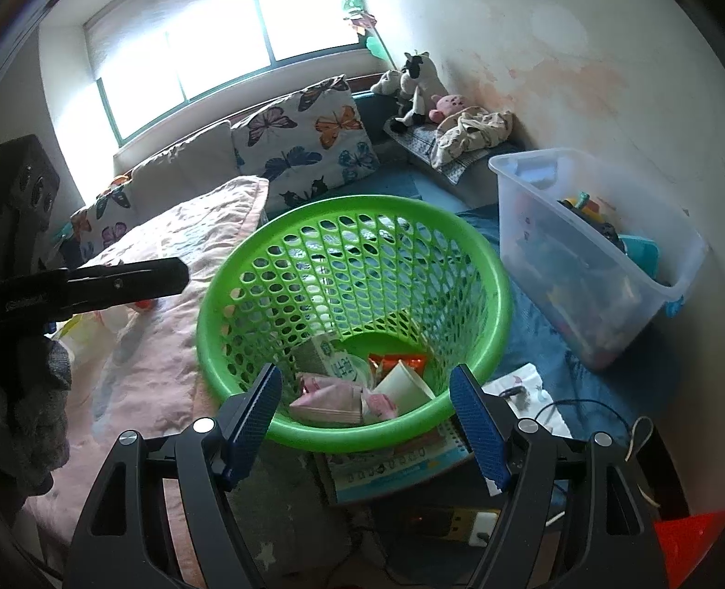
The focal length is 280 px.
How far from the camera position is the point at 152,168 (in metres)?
0.95

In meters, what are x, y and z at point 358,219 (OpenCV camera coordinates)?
(-0.004, -0.087, 0.324)

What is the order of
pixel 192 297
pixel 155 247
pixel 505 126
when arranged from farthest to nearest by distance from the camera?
pixel 505 126 → pixel 155 247 → pixel 192 297

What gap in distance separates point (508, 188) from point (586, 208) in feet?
0.64

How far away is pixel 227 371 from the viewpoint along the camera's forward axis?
0.641 ft

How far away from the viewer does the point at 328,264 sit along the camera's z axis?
360 millimetres

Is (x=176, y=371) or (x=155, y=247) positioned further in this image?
(x=155, y=247)

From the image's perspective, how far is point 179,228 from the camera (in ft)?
1.42

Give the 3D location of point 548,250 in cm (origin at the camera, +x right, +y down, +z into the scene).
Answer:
(32.6, -7.7, 42.0)

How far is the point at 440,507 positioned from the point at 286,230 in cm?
41.4

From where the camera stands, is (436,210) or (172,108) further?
(172,108)

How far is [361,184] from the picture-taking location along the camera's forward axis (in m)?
1.10

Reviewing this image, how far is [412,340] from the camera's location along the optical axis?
0.43 metres

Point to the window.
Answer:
(224, 56)

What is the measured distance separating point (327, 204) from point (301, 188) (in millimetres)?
873

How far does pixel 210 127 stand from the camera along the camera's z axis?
943mm

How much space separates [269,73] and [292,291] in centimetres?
185.2

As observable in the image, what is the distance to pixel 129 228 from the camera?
101.4 centimetres
